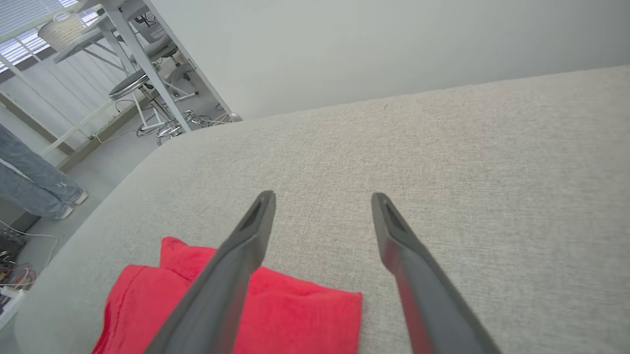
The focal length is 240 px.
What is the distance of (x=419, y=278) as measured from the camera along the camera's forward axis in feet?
0.23

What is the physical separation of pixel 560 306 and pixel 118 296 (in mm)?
325

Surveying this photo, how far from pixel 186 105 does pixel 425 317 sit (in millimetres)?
2595

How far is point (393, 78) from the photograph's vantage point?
0.55 m

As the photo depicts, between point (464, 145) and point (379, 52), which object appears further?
point (379, 52)

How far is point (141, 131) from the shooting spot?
98.56 inches

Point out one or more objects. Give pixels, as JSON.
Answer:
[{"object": "garment", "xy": [296, 315]}]

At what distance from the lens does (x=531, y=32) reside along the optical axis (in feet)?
1.27

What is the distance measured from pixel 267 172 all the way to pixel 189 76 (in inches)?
121.28

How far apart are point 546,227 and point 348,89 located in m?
0.53

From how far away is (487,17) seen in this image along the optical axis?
0.40 metres

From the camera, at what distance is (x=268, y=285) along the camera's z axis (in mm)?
203

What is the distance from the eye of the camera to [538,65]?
1.370 ft

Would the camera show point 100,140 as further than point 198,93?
Yes

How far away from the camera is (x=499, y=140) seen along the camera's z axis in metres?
0.23

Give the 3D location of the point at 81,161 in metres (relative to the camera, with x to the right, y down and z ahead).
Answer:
(-2.794, -0.175, 2.814)

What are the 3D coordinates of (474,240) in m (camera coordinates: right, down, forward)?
(0.118, 0.048, 0.176)

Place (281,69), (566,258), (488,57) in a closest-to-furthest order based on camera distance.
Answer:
(566,258) < (488,57) < (281,69)
